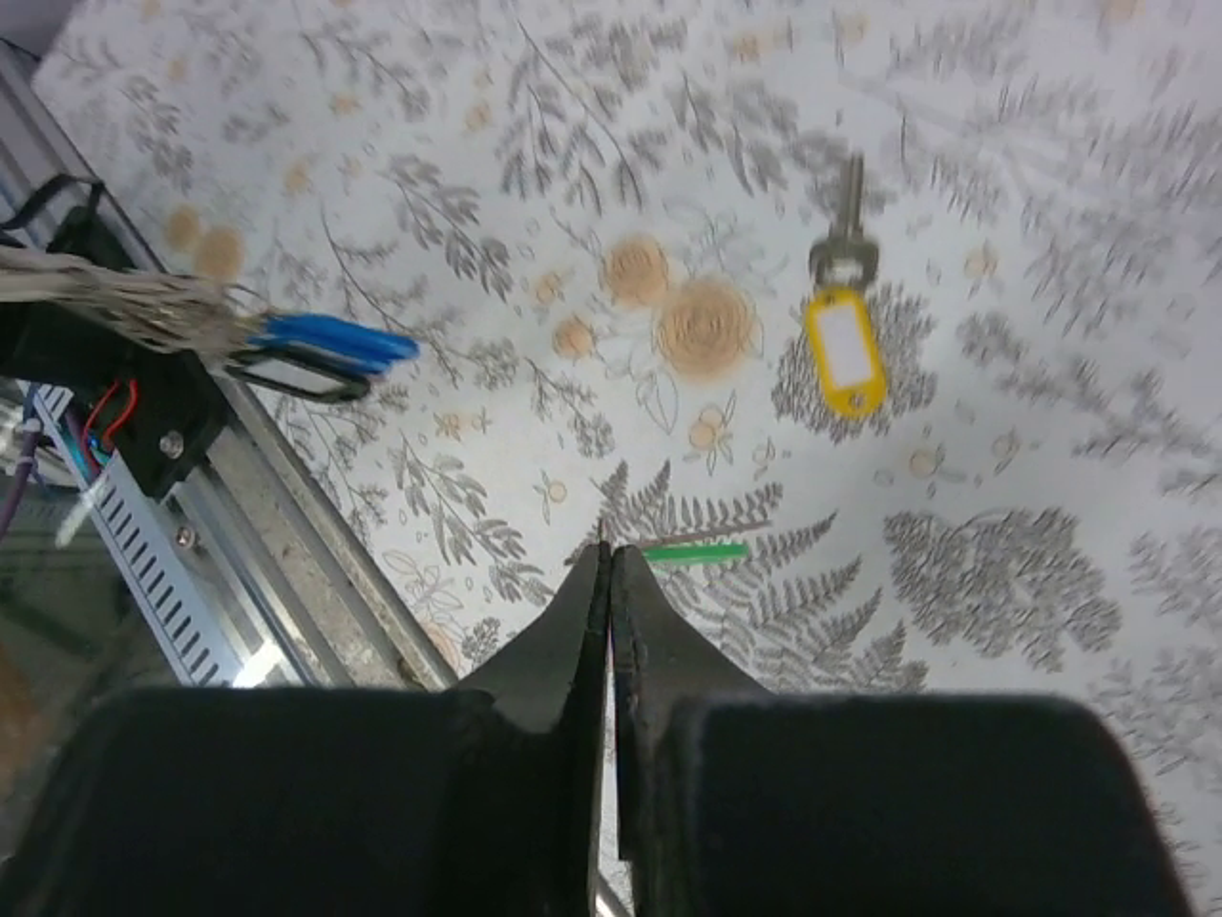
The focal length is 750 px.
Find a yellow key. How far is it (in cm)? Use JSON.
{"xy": [837, 319], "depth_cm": 27.4}
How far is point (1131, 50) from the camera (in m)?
0.247
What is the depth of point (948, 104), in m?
0.269
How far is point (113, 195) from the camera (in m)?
0.459
